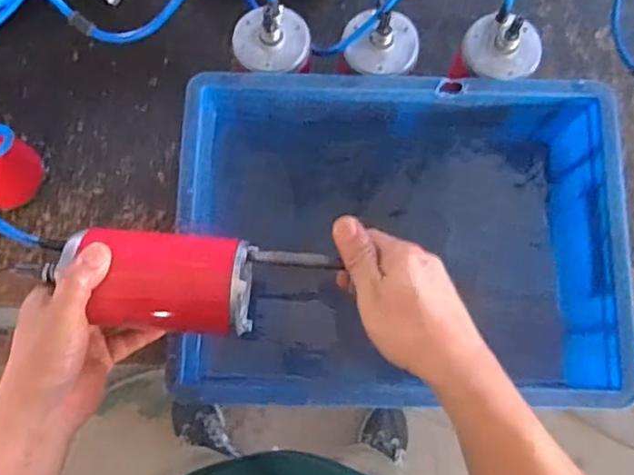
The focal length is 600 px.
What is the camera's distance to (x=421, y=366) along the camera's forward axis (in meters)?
0.401

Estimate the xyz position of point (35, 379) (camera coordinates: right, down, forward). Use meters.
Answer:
(-0.196, 0.098, 0.420)

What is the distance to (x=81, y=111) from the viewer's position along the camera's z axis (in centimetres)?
70.9

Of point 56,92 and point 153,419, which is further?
point 153,419

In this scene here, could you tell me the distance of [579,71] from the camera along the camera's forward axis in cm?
71.4

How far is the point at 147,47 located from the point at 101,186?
0.177 m

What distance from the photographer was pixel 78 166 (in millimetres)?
691

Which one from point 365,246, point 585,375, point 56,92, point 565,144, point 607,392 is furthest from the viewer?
point 56,92

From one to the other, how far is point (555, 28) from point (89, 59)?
0.567 meters

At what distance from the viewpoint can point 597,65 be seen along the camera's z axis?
0.709 meters

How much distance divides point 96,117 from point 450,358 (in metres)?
0.521

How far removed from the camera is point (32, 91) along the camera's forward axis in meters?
0.708

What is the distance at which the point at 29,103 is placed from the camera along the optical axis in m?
0.705

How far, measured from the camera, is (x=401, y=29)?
0.573 m

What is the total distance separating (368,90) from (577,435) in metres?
1.222

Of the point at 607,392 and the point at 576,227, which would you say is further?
the point at 576,227

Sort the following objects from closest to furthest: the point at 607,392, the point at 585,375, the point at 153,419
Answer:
the point at 607,392 < the point at 585,375 < the point at 153,419

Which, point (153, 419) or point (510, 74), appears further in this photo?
point (153, 419)

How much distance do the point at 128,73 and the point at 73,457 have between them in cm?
73.0

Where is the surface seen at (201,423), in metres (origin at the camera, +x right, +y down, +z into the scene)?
(-0.252, 0.405, 1.316)

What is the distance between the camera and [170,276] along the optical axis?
1.543 ft

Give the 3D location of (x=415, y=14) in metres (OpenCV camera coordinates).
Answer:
(0.121, -0.274, 0.733)

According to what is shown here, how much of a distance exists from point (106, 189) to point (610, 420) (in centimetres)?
128.5
